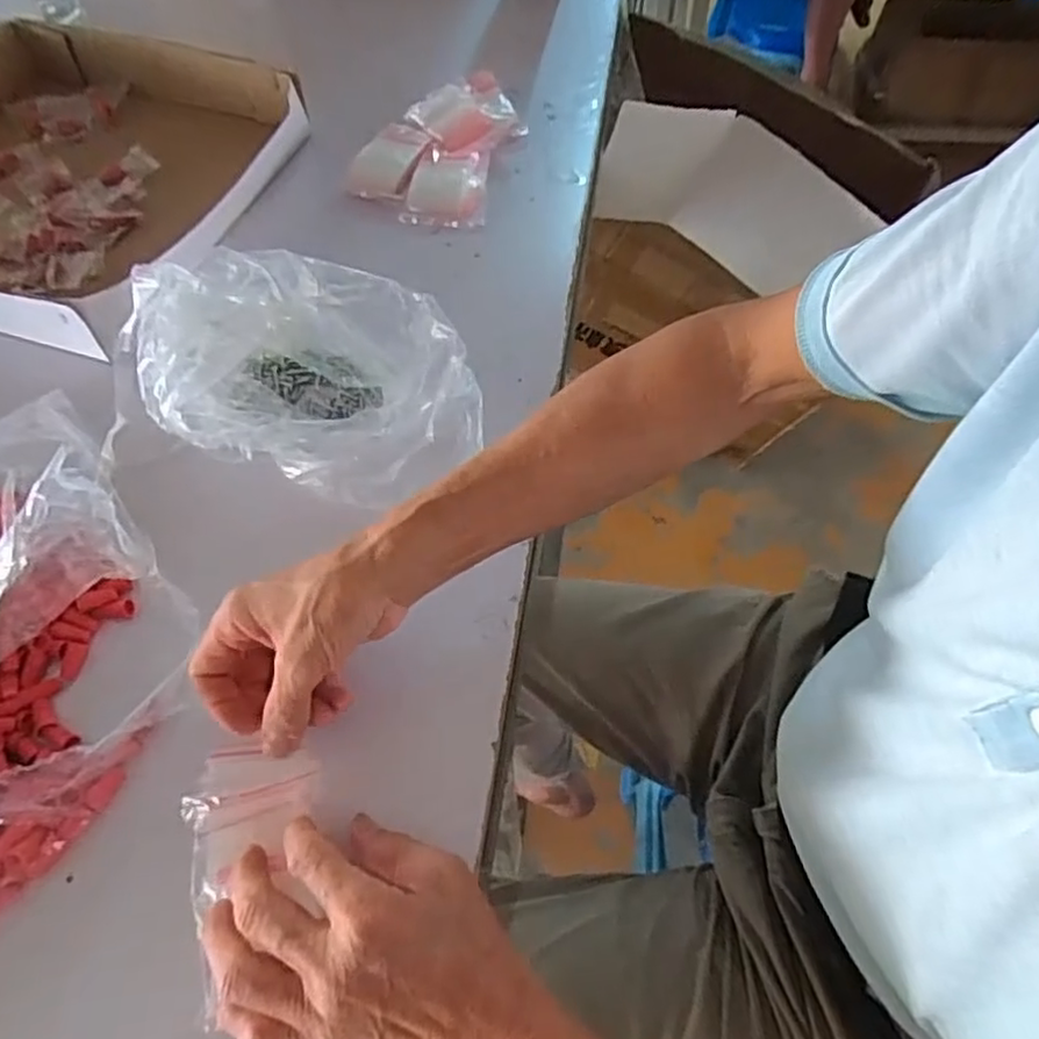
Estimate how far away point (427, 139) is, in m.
0.690
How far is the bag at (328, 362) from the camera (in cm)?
50.9
